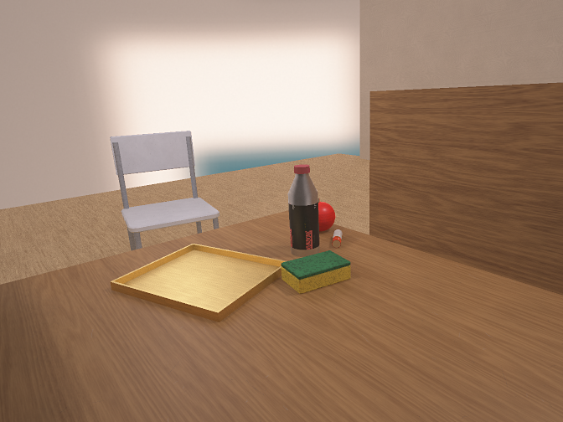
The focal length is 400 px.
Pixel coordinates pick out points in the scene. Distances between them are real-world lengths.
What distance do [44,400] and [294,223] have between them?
1.512ft

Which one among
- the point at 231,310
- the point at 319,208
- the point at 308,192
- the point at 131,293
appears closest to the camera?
the point at 231,310

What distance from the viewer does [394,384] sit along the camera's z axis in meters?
0.420

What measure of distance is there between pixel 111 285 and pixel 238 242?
27.6 centimetres

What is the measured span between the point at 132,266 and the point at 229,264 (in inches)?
7.48

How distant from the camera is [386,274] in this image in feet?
2.220

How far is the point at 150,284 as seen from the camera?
69.2cm

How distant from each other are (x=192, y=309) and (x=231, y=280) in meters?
0.111

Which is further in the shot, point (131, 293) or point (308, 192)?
point (308, 192)

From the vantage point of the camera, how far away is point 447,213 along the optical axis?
108.2cm

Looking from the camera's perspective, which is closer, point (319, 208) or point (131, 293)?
point (131, 293)

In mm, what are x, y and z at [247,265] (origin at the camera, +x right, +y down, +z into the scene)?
(-63, 102, 741)

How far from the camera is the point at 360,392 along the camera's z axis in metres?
0.413

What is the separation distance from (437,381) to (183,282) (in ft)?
1.432

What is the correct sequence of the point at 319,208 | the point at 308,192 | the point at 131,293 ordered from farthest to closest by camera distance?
the point at 319,208
the point at 308,192
the point at 131,293

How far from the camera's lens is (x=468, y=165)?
3.291 feet

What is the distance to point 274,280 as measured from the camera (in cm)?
68.0

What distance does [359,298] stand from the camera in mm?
602

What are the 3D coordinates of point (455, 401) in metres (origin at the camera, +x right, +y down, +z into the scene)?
(0.175, 0.192, 0.390)

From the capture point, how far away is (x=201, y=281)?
0.689 m

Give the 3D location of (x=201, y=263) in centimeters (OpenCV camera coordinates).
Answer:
(-15.2, 10.0, 76.7)

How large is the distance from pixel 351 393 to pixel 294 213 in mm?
392
